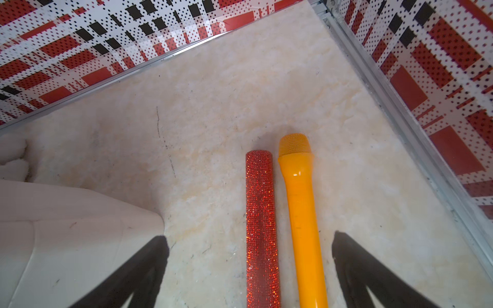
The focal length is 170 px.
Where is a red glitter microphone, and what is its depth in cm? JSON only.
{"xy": [262, 261], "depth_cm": 20.6}
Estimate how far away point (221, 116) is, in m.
0.316
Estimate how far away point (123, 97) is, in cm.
37.1
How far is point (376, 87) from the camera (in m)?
0.311
